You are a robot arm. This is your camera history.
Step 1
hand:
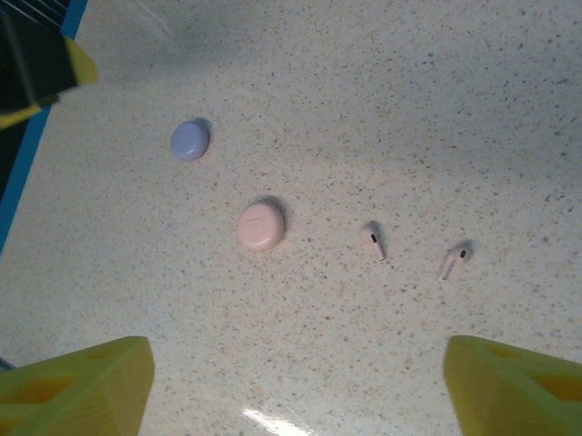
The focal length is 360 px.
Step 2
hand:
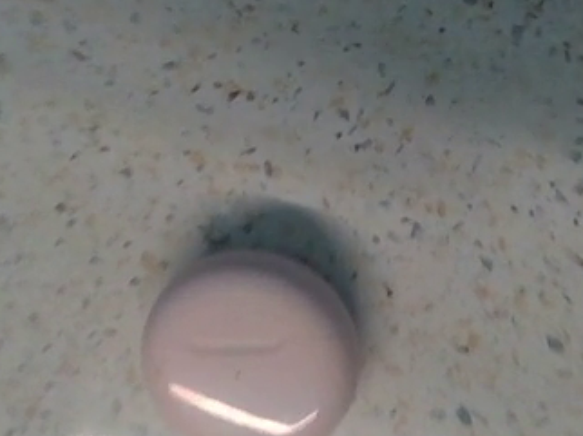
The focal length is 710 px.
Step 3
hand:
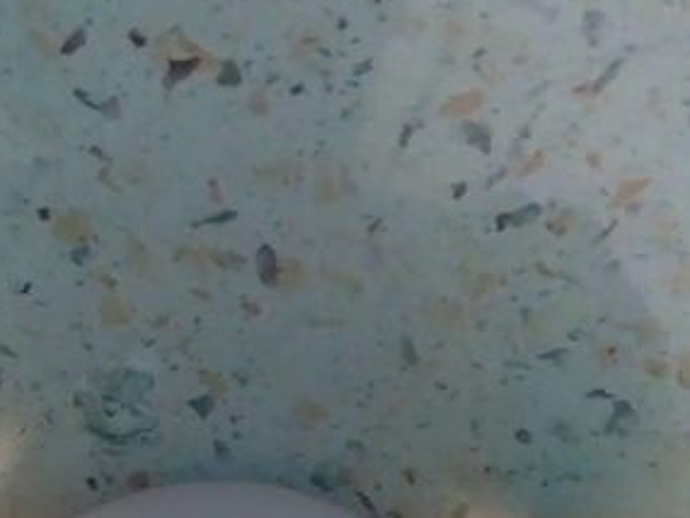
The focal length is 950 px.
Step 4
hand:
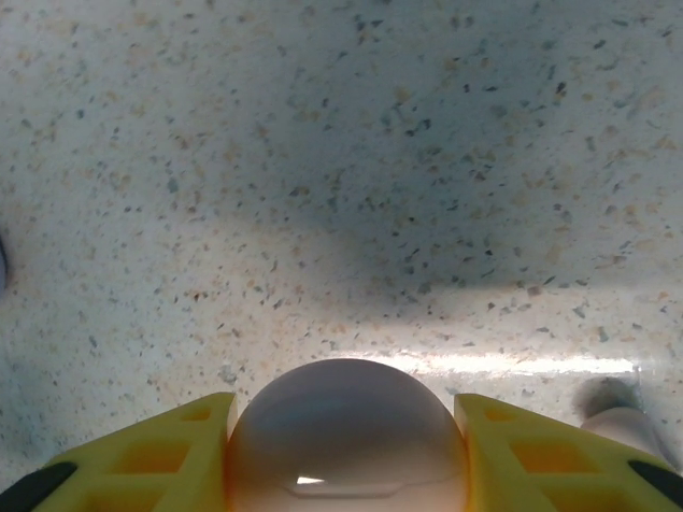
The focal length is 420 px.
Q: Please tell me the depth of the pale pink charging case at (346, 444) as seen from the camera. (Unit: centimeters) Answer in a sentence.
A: The z-distance from the camera to the pale pink charging case at (346, 444) is 7.1 cm.
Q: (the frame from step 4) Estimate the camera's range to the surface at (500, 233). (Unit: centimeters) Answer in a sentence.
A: The distance between the lens and the surface at (500, 233) is 11.0 cm.
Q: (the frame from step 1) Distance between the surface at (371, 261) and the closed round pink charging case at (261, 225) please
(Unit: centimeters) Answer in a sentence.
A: The distance of the surface at (371, 261) from the closed round pink charging case at (261, 225) is about 10.9 cm.
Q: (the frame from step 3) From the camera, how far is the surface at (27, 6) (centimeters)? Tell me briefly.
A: The depth of the surface at (27, 6) is 7.4 cm.
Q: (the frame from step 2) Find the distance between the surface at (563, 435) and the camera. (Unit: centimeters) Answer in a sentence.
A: The surface at (563, 435) has a depth from the camera of 16.0 cm.
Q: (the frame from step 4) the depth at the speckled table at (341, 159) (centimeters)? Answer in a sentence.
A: The speckled table at (341, 159) has a depth from the camera of 11.6 cm.
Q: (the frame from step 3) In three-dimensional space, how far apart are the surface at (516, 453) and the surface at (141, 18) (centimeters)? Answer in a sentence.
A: The segment joining the surface at (516, 453) and the surface at (141, 18) has a length of 5.3 cm.
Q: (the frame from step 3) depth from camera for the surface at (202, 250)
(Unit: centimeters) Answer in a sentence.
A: Along the camera's viewing axis, the surface at (202, 250) is 8.3 cm out.
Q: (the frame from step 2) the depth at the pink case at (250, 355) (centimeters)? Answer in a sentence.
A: The photo places the pink case at (250, 355) at a depth of 14.9 cm.
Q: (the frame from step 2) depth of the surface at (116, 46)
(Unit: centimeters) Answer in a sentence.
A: The distance from the camera to the surface at (116, 46) comes out to 16.9 cm.
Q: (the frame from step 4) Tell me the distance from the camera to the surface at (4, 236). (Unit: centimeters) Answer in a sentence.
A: By my estimate, the surface at (4, 236) is 16.9 cm from the camera.
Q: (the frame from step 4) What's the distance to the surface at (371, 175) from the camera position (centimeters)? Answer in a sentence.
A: The camera is separated from the surface at (371, 175) by 11.5 cm.
